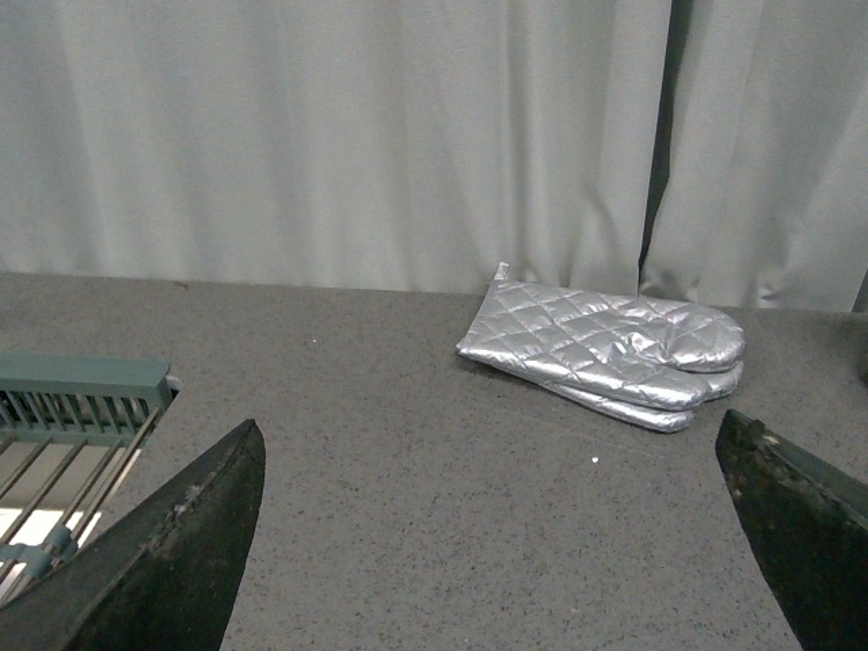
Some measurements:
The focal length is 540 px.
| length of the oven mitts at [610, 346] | 25.5 cm |
